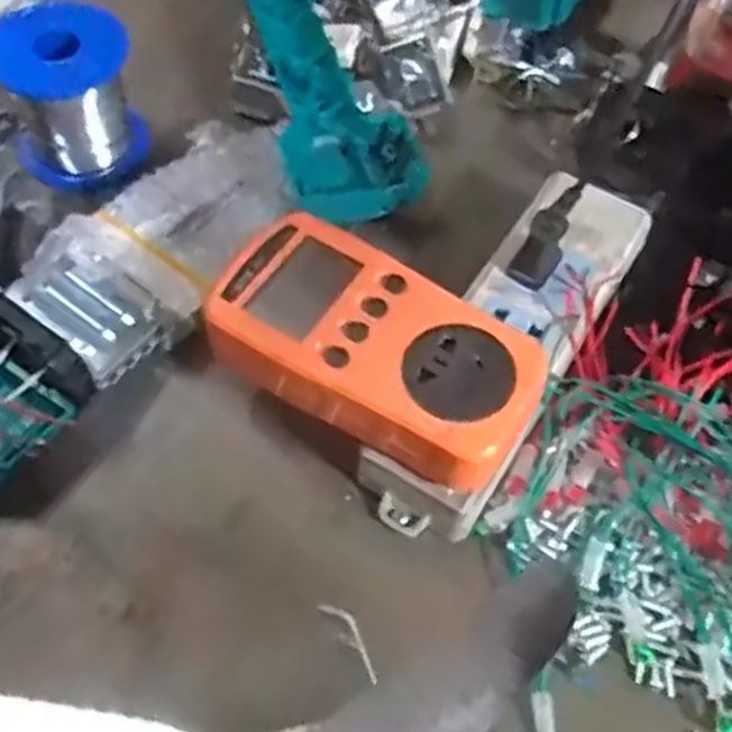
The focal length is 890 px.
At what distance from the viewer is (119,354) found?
1.204 ft

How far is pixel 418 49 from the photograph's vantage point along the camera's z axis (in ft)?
1.470

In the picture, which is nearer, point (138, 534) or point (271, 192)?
point (138, 534)

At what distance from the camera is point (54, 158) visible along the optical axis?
1.472 feet

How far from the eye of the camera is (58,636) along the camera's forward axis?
33.5 centimetres

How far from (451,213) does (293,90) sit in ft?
0.328

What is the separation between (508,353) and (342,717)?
178mm

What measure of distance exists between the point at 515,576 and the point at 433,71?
0.251m

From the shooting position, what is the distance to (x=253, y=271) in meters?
0.346

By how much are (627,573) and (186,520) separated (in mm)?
175

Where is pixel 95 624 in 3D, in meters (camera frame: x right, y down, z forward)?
(-0.102, 0.097, 0.338)

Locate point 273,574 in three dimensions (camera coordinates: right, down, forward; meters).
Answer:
(-0.037, 0.082, 0.355)

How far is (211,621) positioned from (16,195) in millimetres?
227

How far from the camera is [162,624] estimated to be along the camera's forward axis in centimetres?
34.3

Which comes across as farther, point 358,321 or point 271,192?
point 271,192

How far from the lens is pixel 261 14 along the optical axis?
46.6 cm

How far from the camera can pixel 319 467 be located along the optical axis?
37.5 cm

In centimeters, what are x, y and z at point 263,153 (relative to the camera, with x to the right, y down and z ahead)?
(-5.0, -10.4, 43.6)

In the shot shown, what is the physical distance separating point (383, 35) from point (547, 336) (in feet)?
0.667

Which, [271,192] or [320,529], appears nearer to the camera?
[320,529]

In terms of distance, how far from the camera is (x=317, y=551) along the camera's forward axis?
0.358m

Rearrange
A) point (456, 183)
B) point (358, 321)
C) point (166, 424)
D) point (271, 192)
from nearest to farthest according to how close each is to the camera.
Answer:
point (358, 321) → point (166, 424) → point (271, 192) → point (456, 183)

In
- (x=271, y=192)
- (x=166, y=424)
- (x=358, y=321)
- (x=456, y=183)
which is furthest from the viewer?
(x=456, y=183)
